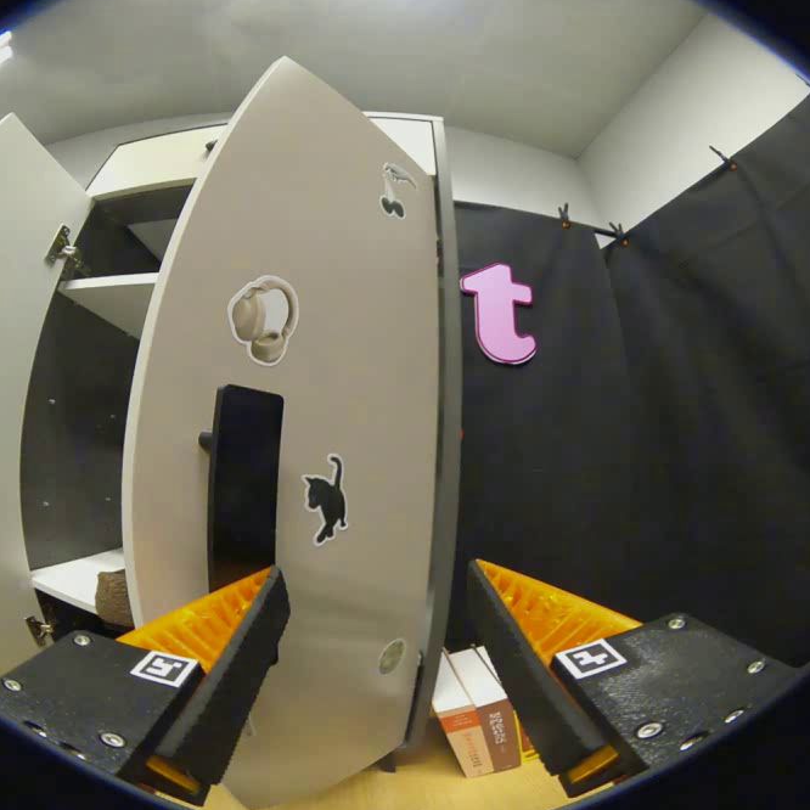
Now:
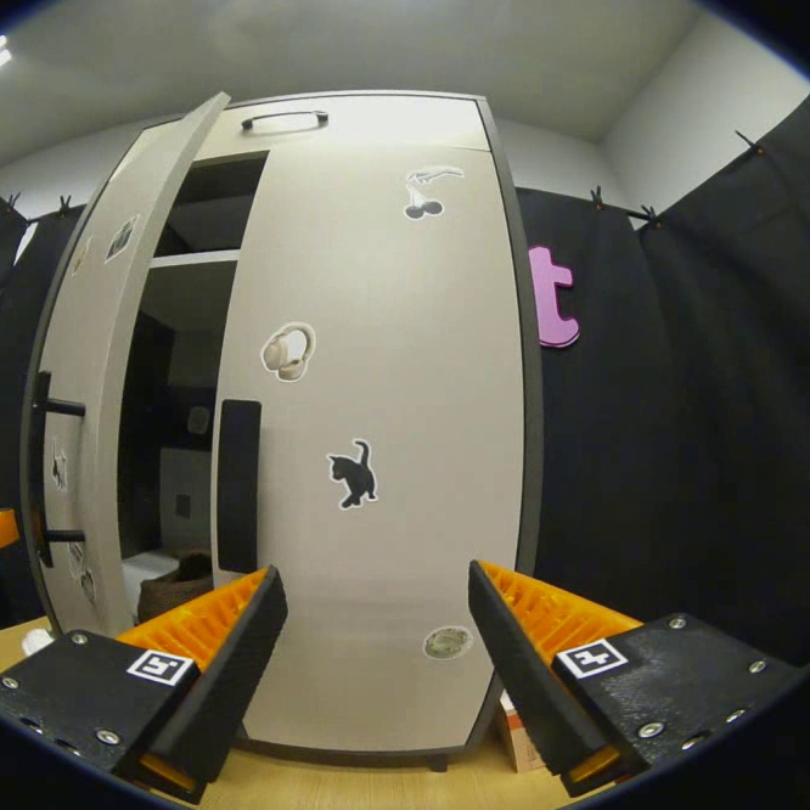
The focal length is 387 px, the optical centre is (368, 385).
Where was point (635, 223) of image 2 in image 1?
[601, 240]
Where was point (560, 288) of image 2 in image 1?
[517, 306]
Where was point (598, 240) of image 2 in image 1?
[562, 257]
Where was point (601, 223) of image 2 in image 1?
[567, 240]
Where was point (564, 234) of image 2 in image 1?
[527, 251]
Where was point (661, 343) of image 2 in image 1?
[619, 360]
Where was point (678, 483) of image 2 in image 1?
[634, 498]
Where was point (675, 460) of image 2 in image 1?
[632, 475]
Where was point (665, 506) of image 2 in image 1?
[621, 521]
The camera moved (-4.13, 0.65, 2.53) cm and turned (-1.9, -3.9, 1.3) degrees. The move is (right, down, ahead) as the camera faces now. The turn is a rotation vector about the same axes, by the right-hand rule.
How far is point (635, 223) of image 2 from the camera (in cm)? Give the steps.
Same point in image 1: (601, 240)
Lens distortion: too large to triangulate
Estimated depth ≈ 94.4 cm
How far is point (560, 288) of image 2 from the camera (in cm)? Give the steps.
Same point in image 1: (517, 306)
Lens distortion: too large to triangulate
Estimated depth ≈ 87.3 cm
